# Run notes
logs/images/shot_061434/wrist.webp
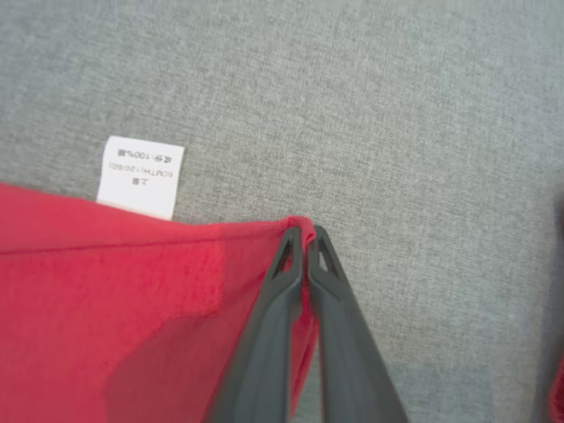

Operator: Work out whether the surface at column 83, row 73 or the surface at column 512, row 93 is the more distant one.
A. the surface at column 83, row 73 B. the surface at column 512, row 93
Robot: B
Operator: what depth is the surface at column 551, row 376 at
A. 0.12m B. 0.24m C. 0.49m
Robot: A
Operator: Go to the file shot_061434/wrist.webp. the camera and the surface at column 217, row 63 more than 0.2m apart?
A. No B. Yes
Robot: A
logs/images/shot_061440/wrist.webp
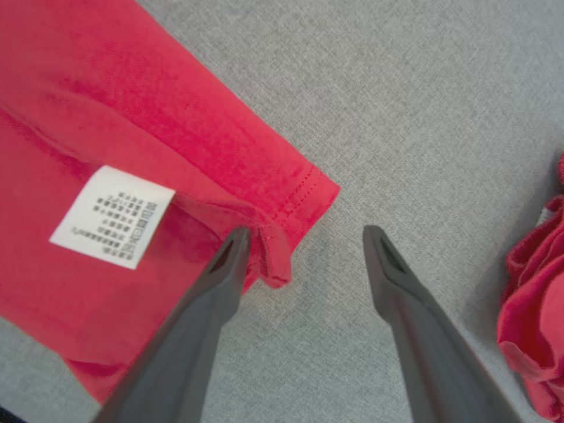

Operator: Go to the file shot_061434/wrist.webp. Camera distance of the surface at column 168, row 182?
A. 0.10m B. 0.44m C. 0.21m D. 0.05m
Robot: A
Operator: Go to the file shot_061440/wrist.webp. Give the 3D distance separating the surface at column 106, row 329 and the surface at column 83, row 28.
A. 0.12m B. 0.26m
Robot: A
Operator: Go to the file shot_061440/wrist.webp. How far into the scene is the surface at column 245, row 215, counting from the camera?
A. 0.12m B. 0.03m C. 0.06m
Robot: A
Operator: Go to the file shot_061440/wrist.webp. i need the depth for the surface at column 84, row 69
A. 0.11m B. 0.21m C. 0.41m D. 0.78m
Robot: A
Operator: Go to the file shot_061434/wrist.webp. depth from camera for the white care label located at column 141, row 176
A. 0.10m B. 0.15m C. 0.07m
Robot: A
